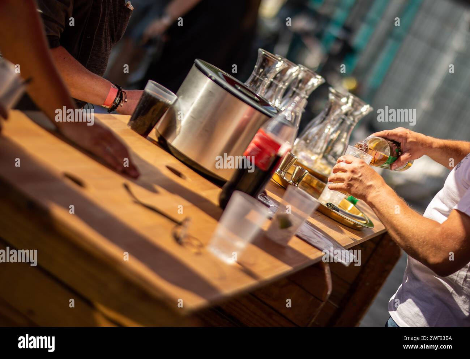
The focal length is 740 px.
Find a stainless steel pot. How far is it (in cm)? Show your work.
Position in the image: (211, 119)
Edges: (184, 162), (238, 80)
Apparent span = sqrt((238 - 184)^2 + (162 - 80)^2) = 98 px
Actual span: about 18.1 cm
Distance = focal length * actual span / apparent span = 740 * 18.1 / 98 = 136.7 cm
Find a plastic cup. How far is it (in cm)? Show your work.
Position in the image: (237, 227)
Edges: (219, 258), (253, 198)
Apparent span = sqrt((253 - 219)^2 + (258 - 198)^2) = 69 px
Actual span: about 10.3 cm
Distance = focal length * actual span / apparent span = 740 * 10.3 / 69 = 110.5 cm
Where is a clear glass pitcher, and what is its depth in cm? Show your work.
Position in the image: (320, 129)
Edges: (300, 163), (343, 93)
Apparent span = sqrt((343 - 300)^2 + (163 - 93)^2) = 82 px
Actual span: about 21.6 cm
Distance = focal length * actual span / apparent span = 740 * 21.6 / 82 = 194.9 cm
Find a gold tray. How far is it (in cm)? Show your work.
Position in the image: (344, 205)
Edges: (274, 173), (372, 227)
Apparent span = sqrt((372 - 274)^2 + (227 - 173)^2) = 112 px
Actual span: about 25.6 cm
Distance = focal length * actual span / apparent span = 740 * 25.6 / 112 = 169.1 cm
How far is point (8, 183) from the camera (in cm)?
98.0
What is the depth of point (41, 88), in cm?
114.2
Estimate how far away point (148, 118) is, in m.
1.421
